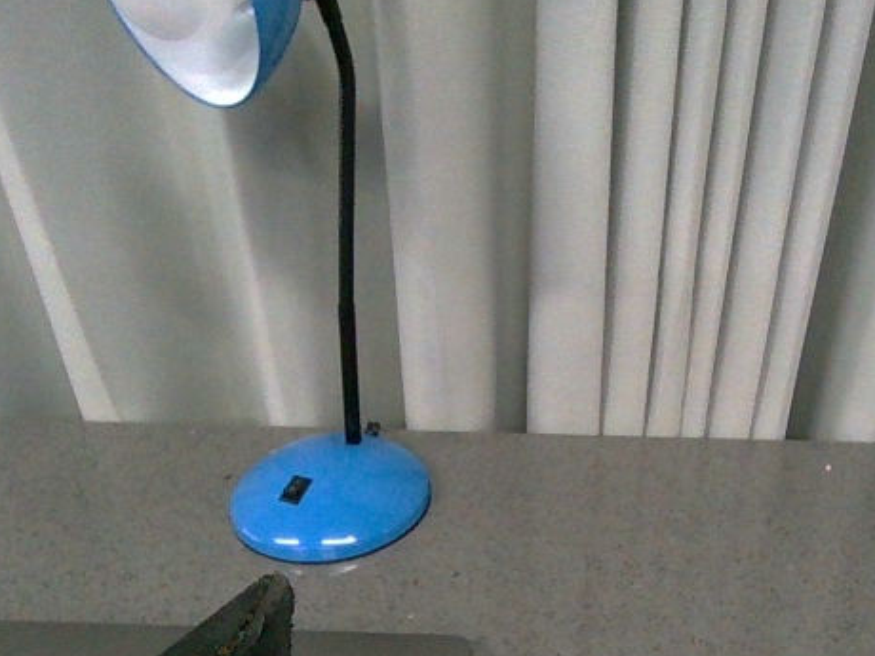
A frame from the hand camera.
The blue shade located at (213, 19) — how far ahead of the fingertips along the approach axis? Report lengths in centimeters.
Approx. 33.5 cm.
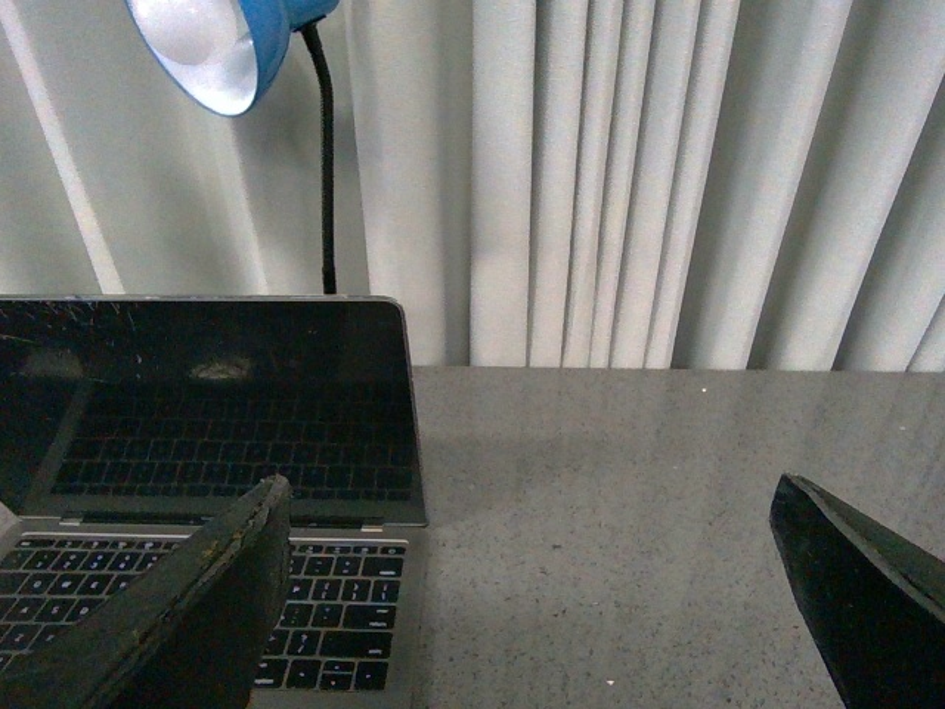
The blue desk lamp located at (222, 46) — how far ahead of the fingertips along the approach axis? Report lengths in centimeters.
Approx. 33.2 cm.
